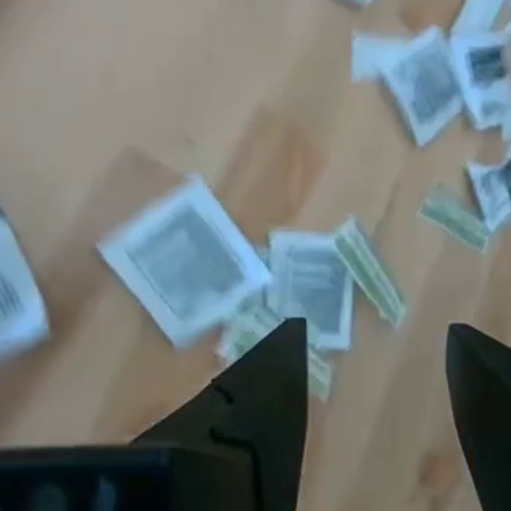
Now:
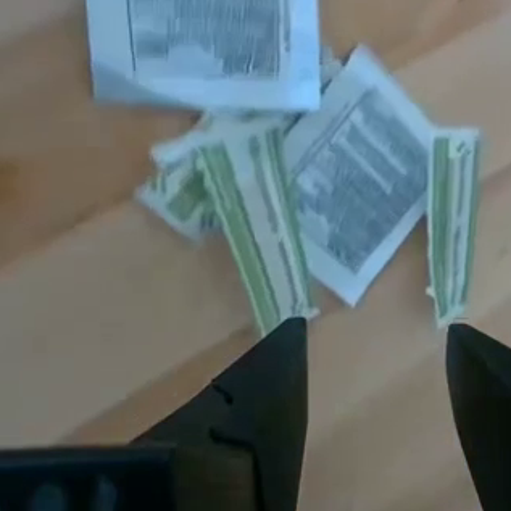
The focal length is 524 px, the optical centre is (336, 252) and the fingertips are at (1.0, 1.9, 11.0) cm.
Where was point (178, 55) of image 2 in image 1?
[198, 303]
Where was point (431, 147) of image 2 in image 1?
[335, 246]
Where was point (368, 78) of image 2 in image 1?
[284, 240]
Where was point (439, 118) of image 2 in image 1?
[329, 229]
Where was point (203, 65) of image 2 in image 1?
[210, 299]
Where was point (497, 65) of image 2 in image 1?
[340, 181]
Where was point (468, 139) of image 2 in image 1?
[350, 226]
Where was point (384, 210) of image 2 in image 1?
[333, 294]
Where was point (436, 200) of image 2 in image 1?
[355, 269]
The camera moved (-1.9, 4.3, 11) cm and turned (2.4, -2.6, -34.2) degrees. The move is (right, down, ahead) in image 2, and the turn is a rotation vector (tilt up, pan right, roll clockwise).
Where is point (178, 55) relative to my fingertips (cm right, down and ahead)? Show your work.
Same point in image 1: (198, 303)
Lens distortion: small
Without the rotation = (198, 303) rotated by (-2.4, 2.6, 34.2) degrees = (211, 244)
Parallax in y = 244 − 55 = 189 px
Pixels from centre = 244 − 252 = -8 px
Depth = (focal length × move down − pixels from centre × move ahead) ÷ parallax = (524 × 4.3 − (-8) × 11) ÷ 189 = (2253.2 − (-88)) ÷ 189 = 2341.2 ÷ 189 = 12.4 cm
Right of the camera = (x − centre x) × depth ÷ focal length = (178 − 336) × 12.4 ÷ 524 = -3.7 cm
Down from the camera = (y − centre y) × depth ÷ focal length = (55 − 252) × 12.4 ÷ 524 = -4.7 cm
Offset = (right, down, depth) − fingertips = (-3.7, -4.7, 12.4) − (1.0, 1.9, 11.0) = (-4.7, -6.6, 1.4) cm
Between the fingers? no
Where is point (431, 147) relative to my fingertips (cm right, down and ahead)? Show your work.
Same point in image 1: (335, 246)
Lens distortion: small
Without the rotation = (335, 246) rotated by (-2.4, 2.6, 34.2) degrees = (355, 274)
Parallax in y = 274 − 147 = 127 px
Pixels from centre = 274 − 252 = 22 px
Depth = (focal length × move down − pixels from centre × move ahead) ÷ parallax = (524 × 4.3 − 22 × 11) ÷ 127 = (2253.2 − 242) ÷ 127 = 2011.2 ÷ 127 = 15.8 cm
Right of the camera = (x − centre x) × depth ÷ focal length = (431 − 336) × 15.8 ÷ 524 = 2.9 cm
Down from the camera = (y − centre y) × depth ÷ focal length = (147 − 252) × 15.8 ÷ 524 = -3.2 cm
Offset = (right, down, depth) − fingertips = (2.9, -3.2, 15.8) − (1.0, 1.9, 11.0) = (1.9, -5.1, 4.8) cm
Between the fingers? no
